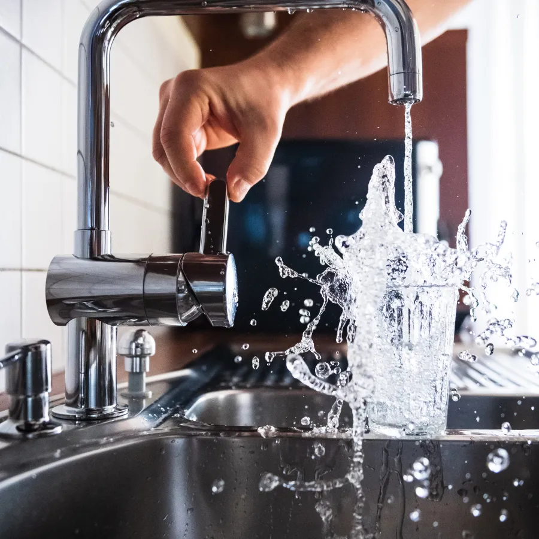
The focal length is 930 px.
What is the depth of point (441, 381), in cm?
70.4
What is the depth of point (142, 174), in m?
0.953
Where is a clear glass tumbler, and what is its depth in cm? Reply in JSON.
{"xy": [412, 360], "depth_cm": 70.2}
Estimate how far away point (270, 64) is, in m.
0.946
